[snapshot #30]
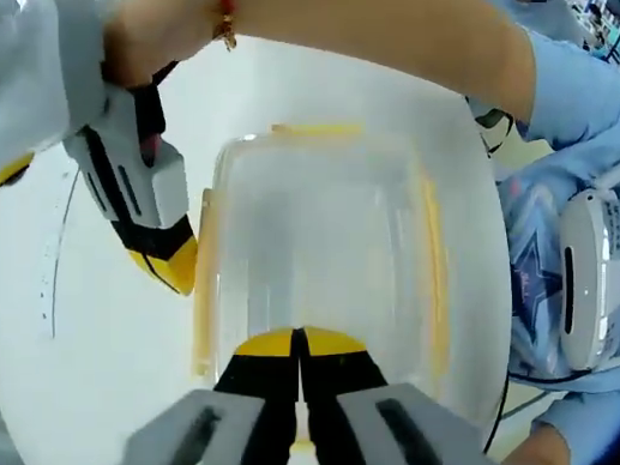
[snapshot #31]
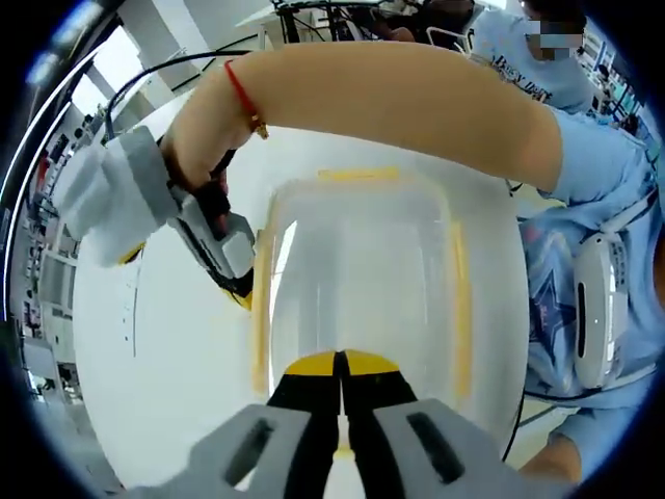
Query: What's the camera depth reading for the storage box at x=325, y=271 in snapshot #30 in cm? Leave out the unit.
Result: 21.3
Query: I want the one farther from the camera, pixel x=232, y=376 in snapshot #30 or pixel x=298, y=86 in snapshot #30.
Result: pixel x=298, y=86 in snapshot #30
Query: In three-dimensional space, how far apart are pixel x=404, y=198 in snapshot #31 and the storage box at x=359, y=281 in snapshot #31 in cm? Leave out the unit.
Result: 10.4
